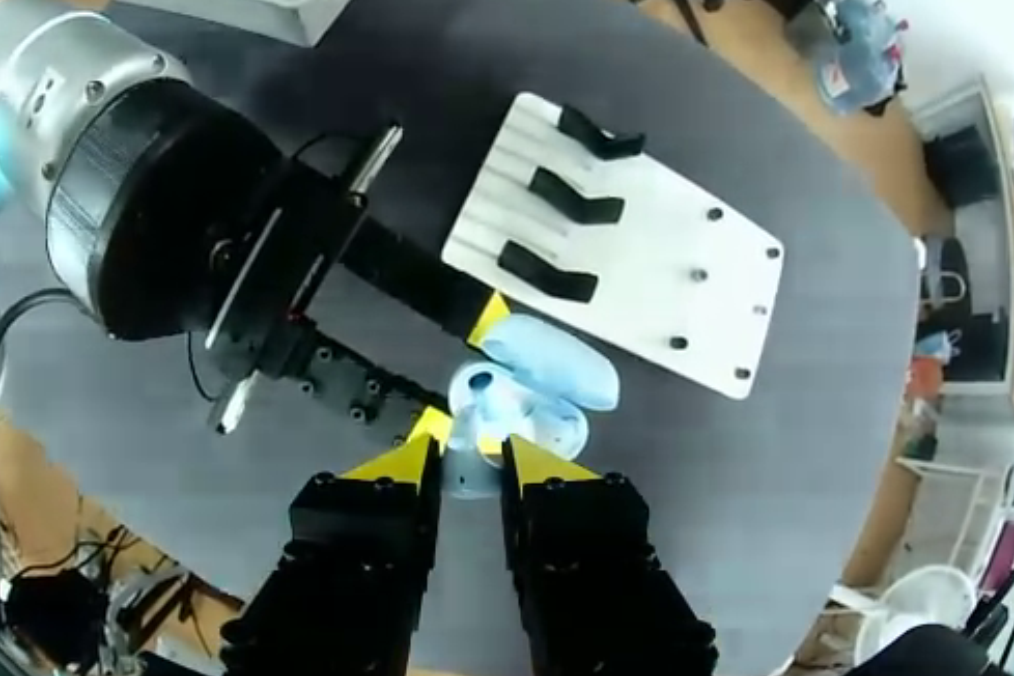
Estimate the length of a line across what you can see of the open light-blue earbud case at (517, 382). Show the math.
True span ~ 5.3 cm
Opposite edges: (453, 377), (616, 392)
Apparent span = sqrt((616 - 453)**2 + (392 - 377)**2) = 164 px
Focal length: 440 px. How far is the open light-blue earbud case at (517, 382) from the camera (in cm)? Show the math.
Depth = focal length * true span / apparent span = 440 * 5.3 / 164 = 14.2 cm
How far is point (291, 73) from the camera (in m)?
0.317
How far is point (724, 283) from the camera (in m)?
0.348
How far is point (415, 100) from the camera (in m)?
0.331
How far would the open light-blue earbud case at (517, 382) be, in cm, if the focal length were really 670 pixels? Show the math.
Depth = focal length * true span / apparent span = 670 * 5.3 / 164 = 21.7 cm
